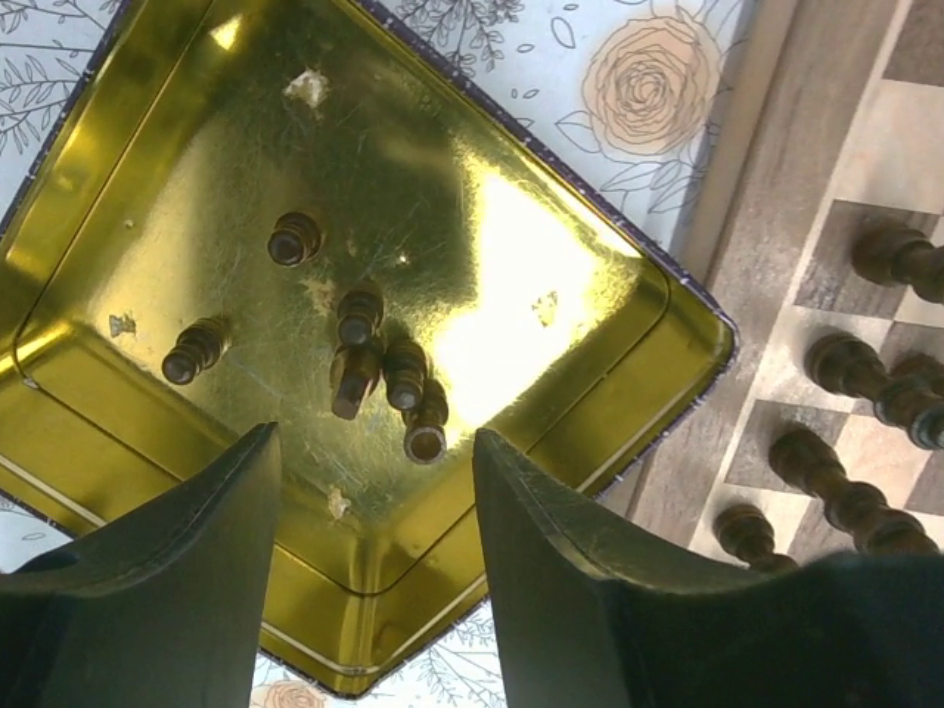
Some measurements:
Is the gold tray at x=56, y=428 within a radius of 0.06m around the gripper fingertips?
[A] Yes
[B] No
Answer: [B] No
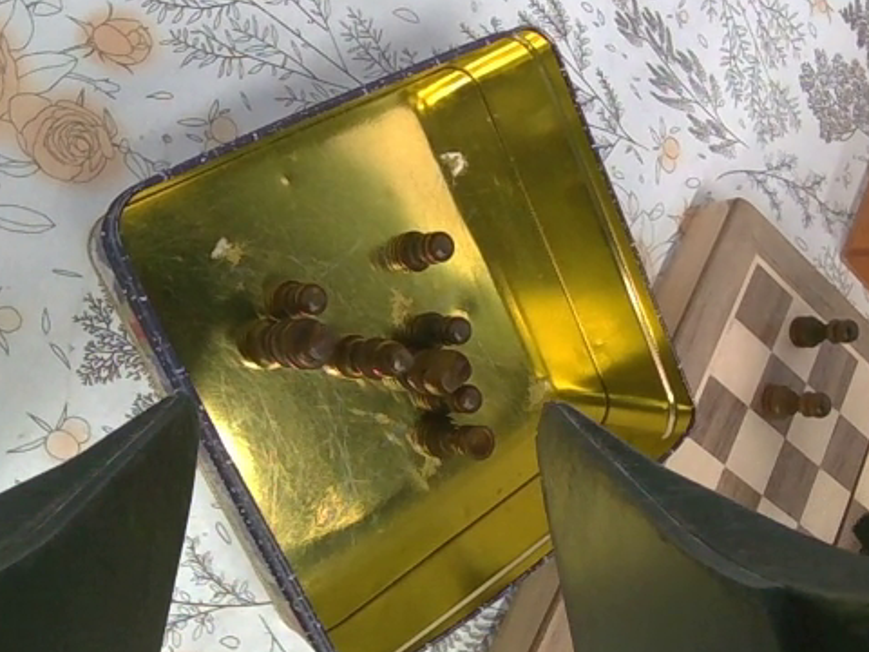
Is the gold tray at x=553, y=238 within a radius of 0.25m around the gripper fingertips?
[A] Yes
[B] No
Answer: [A] Yes
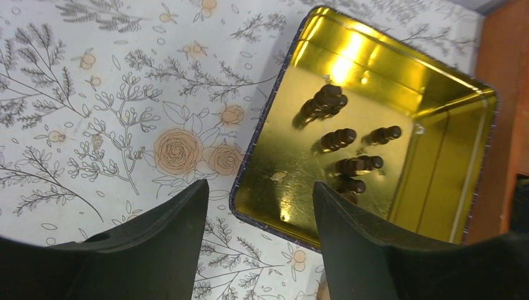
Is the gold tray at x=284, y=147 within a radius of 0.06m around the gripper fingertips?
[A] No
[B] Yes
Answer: [A] No
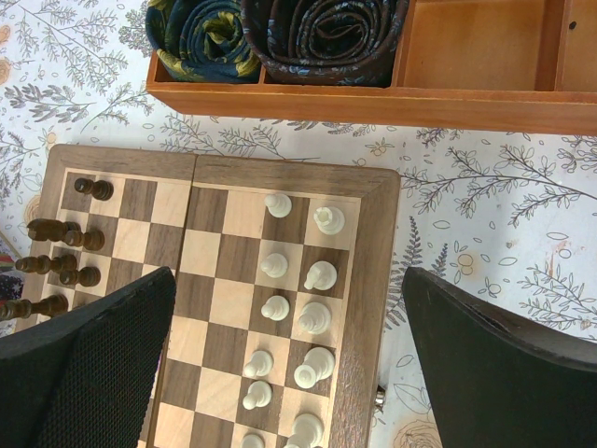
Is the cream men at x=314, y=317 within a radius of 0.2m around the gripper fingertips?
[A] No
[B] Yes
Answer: [B] Yes
